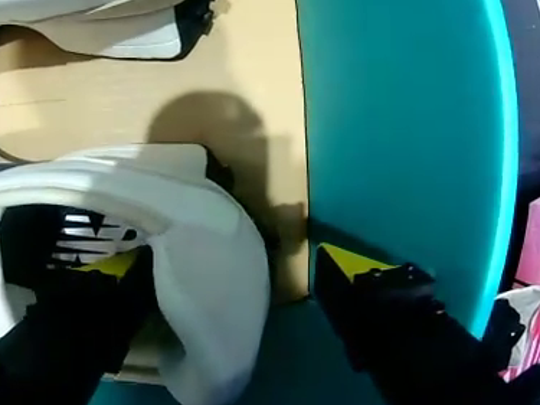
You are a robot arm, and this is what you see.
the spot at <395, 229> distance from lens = 117 mm.
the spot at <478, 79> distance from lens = 65 mm.
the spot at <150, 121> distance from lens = 158 mm.
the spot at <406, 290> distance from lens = 79 mm.
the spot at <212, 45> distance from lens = 157 mm.
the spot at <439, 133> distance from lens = 85 mm.
